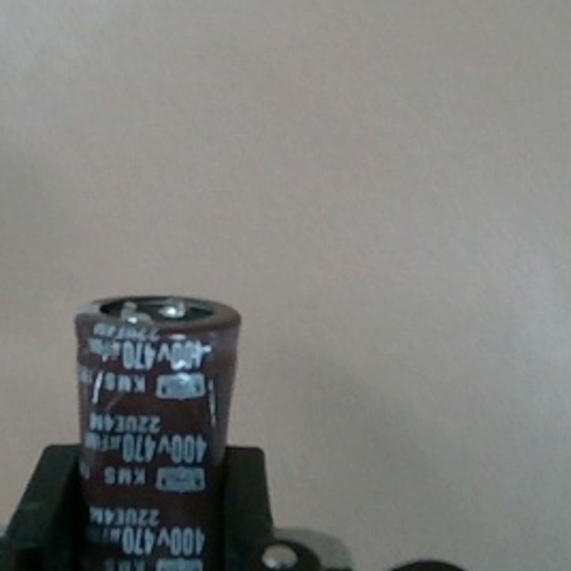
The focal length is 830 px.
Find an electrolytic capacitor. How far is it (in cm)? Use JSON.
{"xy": [152, 435], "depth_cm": 13.8}
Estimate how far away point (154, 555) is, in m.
0.139
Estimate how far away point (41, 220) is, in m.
0.295
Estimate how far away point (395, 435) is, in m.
0.297
